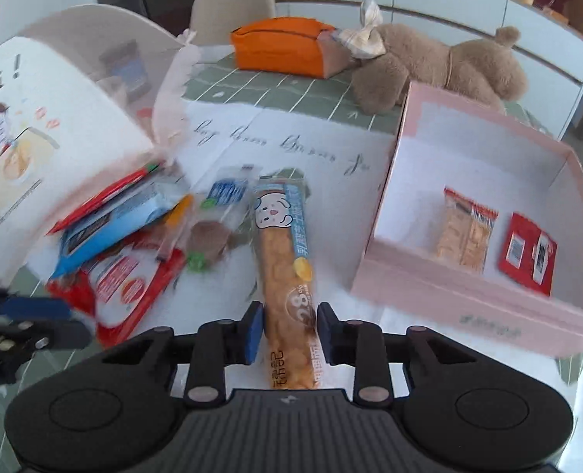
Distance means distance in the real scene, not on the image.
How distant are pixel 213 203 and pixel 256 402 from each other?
203 mm

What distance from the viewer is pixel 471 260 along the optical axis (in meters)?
0.172

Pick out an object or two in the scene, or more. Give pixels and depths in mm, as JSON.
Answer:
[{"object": "small red packet", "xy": [526, 255], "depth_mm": 186}, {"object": "long biscuit pack", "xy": [285, 251], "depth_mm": 156}, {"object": "cracker pack", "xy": [464, 232], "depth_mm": 182}, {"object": "pink box", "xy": [460, 298], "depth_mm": 137}]

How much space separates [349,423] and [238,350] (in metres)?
0.060

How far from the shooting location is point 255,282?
199mm

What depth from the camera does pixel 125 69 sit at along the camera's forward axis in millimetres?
340

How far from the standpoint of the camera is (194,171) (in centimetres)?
26.7

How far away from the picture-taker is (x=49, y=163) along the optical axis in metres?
0.215

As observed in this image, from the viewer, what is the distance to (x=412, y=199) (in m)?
0.232

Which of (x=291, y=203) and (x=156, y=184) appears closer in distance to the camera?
(x=291, y=203)

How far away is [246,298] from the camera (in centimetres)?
19.2

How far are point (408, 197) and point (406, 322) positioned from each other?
110 mm

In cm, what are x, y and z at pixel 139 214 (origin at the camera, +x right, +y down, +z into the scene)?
(-11.4, -1.7, 19.6)

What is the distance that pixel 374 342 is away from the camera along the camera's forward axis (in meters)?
0.082

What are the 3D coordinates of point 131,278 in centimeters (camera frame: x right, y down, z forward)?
(-11.7, 3.0, 18.7)

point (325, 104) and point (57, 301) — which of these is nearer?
point (57, 301)

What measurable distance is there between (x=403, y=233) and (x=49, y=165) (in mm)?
345

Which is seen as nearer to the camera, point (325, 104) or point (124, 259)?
point (124, 259)
